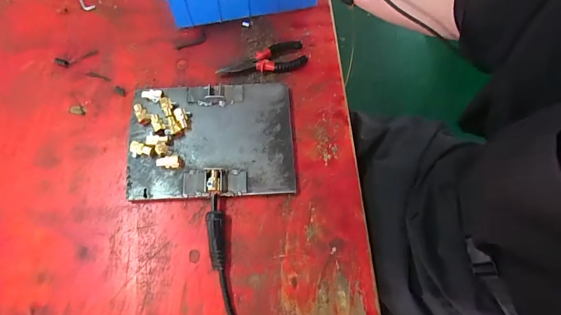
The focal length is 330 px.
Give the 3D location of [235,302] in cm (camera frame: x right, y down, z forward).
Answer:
(-6.3, 20.0, 44.9)

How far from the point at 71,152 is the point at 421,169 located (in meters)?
0.567

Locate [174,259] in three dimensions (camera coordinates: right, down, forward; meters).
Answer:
(-0.151, 0.147, 0.466)

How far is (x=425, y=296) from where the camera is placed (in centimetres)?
44.8

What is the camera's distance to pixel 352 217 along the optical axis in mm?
489

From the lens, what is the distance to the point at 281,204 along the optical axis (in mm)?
500

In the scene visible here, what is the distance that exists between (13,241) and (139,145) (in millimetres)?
226

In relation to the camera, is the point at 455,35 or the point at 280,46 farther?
the point at 280,46

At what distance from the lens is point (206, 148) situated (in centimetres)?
51.2

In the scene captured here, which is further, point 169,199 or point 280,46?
point 280,46

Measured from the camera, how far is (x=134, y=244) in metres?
0.476

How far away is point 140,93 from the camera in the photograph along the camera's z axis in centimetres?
55.0

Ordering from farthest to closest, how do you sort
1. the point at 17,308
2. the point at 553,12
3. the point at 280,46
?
the point at 280,46, the point at 17,308, the point at 553,12

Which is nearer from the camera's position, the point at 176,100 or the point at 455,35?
the point at 455,35

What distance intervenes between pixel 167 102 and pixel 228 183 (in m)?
0.167

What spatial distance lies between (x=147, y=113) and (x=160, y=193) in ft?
0.447

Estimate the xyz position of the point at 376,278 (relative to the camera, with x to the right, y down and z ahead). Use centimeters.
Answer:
(14.6, 18.4, 49.3)

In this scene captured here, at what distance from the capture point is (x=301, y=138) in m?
0.540

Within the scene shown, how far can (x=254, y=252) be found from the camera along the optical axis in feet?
1.550

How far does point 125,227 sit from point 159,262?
75 mm

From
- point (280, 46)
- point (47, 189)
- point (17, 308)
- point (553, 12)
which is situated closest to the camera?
point (553, 12)

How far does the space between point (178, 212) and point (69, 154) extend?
209mm

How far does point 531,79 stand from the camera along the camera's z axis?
0.318 meters
